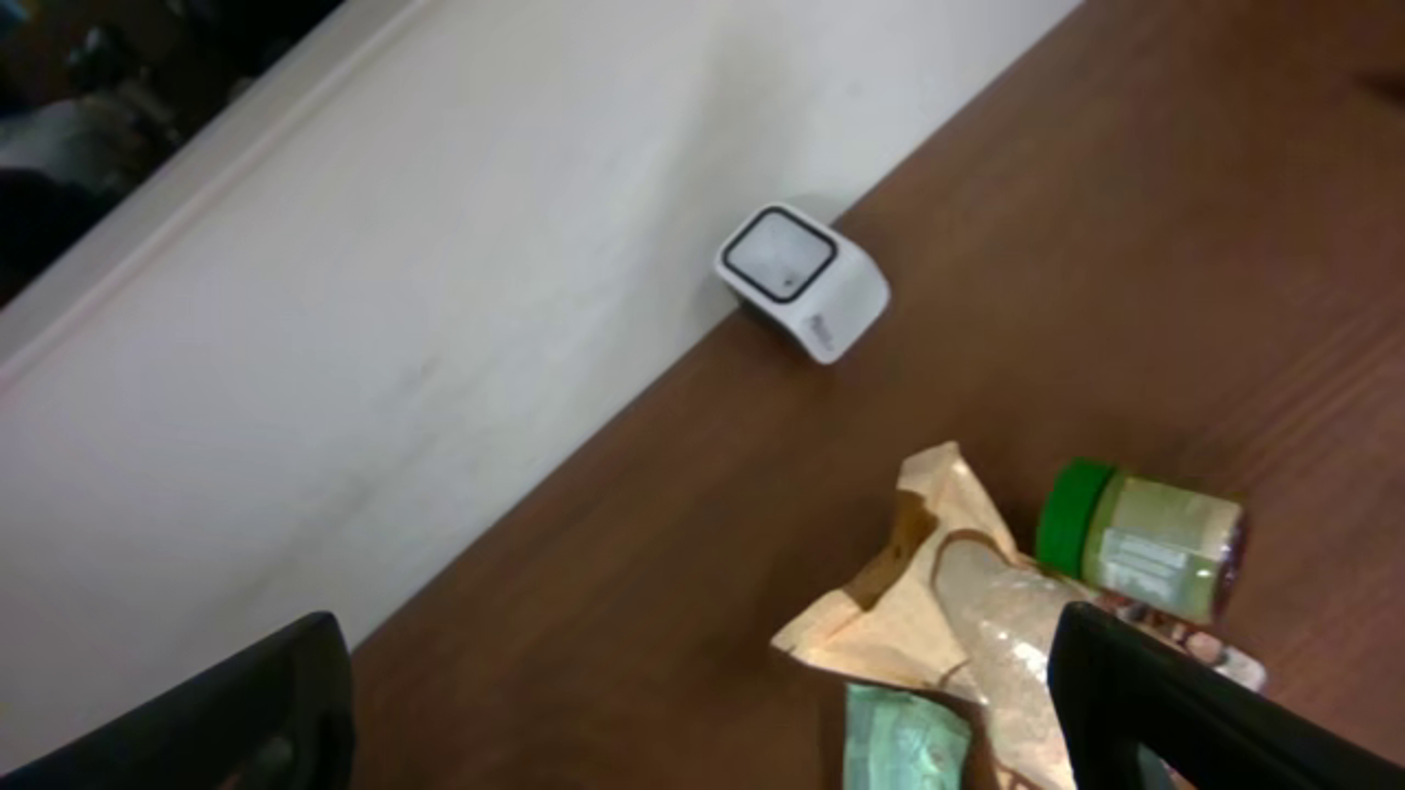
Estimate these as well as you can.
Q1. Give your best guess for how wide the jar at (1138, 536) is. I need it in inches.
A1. 2.4 inches

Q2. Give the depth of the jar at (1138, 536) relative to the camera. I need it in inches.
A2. 13.8 inches

